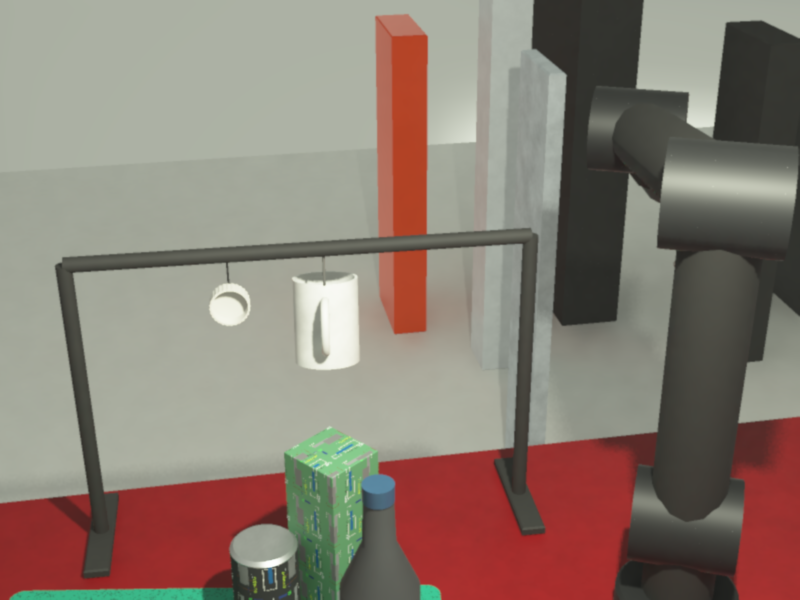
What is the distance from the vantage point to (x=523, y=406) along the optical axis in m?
1.454

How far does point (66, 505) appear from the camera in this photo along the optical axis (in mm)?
1517

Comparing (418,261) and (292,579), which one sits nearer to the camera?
(292,579)

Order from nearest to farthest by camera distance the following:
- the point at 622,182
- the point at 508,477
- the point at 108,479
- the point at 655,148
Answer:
the point at 655,148 < the point at 508,477 < the point at 108,479 < the point at 622,182

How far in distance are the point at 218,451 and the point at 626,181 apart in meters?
1.561

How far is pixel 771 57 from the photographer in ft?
10.727

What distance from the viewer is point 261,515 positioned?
1.495 m

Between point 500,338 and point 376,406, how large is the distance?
1.506 ft

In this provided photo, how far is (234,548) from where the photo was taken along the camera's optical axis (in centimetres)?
125.8

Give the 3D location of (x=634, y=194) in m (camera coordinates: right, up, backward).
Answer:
(1.025, 0.461, -5.077)

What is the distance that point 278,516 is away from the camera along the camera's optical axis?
4.899 ft

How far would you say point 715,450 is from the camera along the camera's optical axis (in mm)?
1172

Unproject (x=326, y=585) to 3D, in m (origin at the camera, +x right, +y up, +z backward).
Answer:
(-0.081, -0.315, -1.279)

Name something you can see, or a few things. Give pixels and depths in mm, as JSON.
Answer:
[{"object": "cap", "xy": [229, 304], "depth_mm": 1341}]

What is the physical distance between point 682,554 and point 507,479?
35.1cm

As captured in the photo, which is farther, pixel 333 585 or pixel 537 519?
pixel 537 519

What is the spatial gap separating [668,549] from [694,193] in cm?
41.5

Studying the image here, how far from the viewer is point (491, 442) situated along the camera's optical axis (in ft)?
10.840
